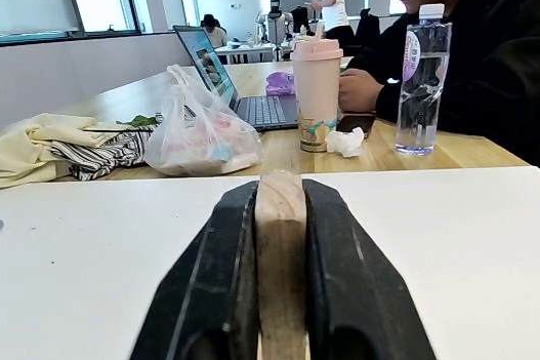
(1) Before I do anything, I need to know how wide the cup is. Measure in centimetres.
Solution: Approximately 6.9 cm
(2) Decide: the cup or the bottle at (x=427, y=37), larger in actual size.
Solution: The bottle
